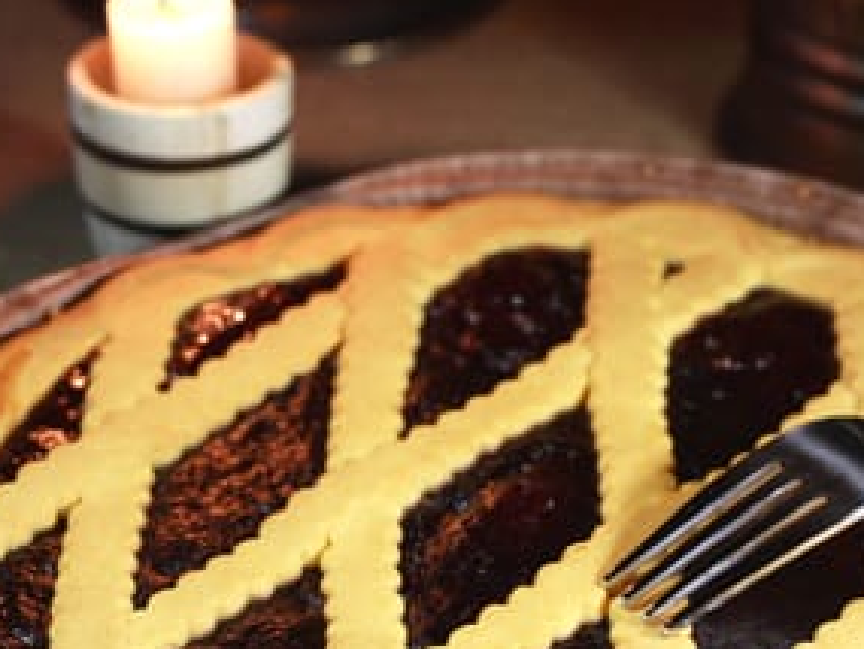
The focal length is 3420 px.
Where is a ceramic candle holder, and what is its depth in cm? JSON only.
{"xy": [177, 150], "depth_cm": 70.2}
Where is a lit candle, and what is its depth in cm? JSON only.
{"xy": [171, 19], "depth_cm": 69.6}
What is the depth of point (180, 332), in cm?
67.3
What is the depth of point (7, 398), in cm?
64.7
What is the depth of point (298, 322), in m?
0.68
